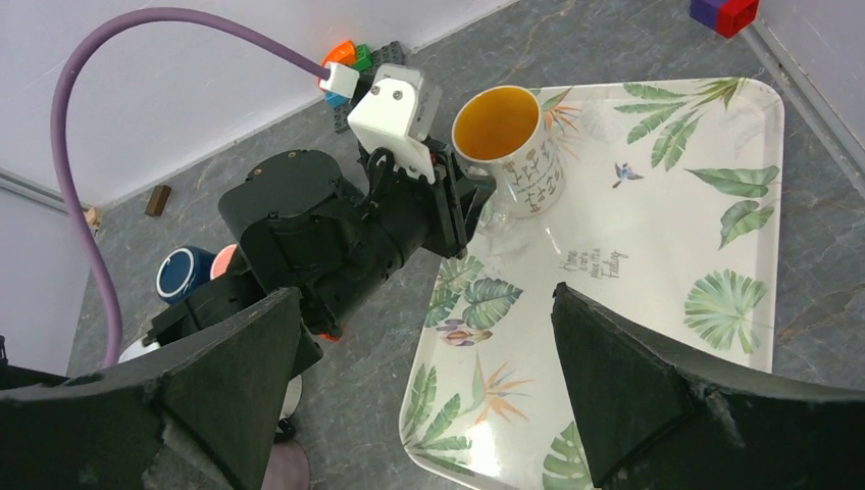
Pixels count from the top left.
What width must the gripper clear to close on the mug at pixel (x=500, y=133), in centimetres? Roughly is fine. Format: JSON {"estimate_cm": 7}
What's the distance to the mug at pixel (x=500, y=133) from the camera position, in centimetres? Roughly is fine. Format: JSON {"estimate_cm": 45}
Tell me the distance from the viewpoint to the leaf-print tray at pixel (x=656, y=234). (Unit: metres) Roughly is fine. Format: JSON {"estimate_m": 0.43}
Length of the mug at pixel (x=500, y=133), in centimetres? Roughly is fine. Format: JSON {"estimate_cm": 14}
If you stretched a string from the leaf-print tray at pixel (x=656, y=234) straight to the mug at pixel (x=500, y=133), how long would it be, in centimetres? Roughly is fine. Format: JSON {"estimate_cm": 18}
